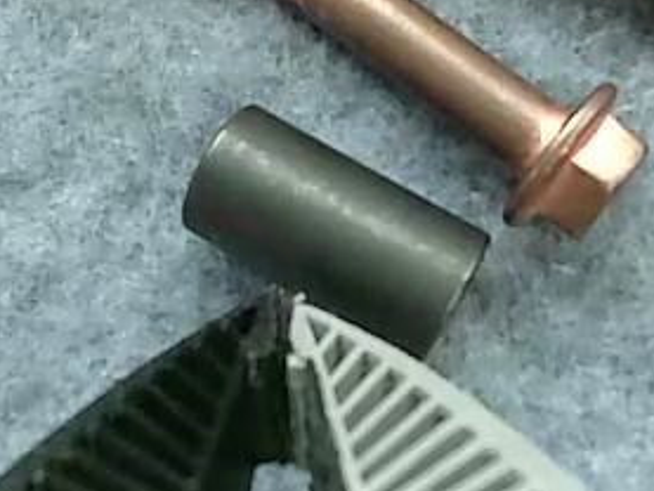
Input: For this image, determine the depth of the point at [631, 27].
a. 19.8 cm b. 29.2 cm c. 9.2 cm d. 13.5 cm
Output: d
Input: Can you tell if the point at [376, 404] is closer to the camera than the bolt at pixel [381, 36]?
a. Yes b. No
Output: a
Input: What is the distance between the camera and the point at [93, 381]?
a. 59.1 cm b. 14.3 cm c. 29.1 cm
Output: b
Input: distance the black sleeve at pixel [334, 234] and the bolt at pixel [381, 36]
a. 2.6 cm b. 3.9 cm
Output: a
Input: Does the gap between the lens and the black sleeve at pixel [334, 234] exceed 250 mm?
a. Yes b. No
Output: b
